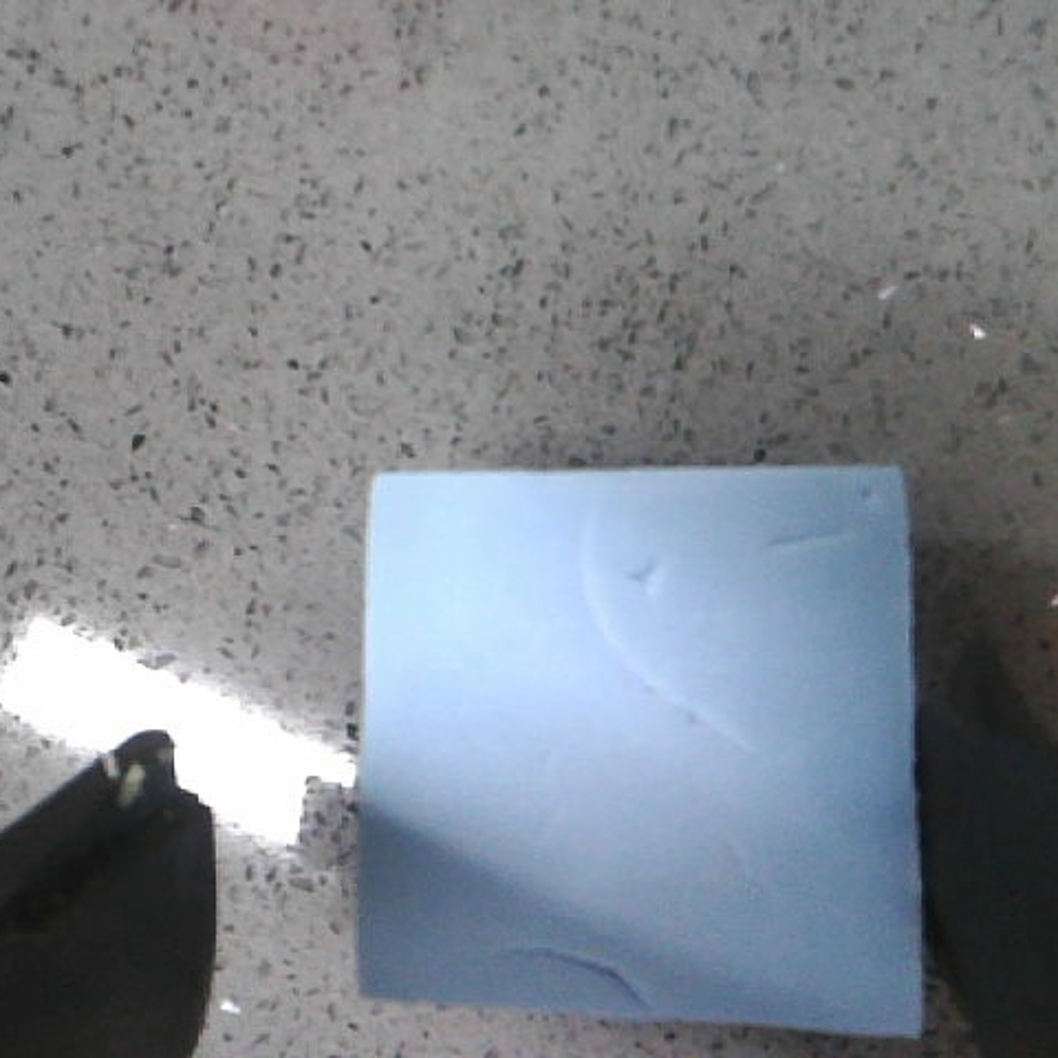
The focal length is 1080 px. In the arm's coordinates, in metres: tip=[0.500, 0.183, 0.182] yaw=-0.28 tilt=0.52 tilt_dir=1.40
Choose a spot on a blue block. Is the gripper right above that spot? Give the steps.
Blue block: pixel (638, 787)
Going straight down, the gripper lands at: (554, 801)
Gap right in the image ≈ 0.009 m
Gap up in the image ≈ 0.002 m
Image right, in the arm's axes = (cos(yaw), sin(yaw)) = (cos(-0.28), sin(-0.28)) = (0.961, -0.276)
Image up, in the arm's axes = (-sin(yaw), cos(yaw)) = (0.276, 0.961)
Move = gap right × image right + gap up × image up = 0.009 × (0.961, -0.276) + 0.002 × (0.276, 0.961) = (0.009, -0.001) m
Target = tip + move = (0.500, 0.183) + (0.009, -0.001) = (0.509, 0.182) m
Distance to move = √(0.009² + (-0.001)²) = 0.009 m
Lined up (within 0.02 m)? 0.009 < 0.02, so yes
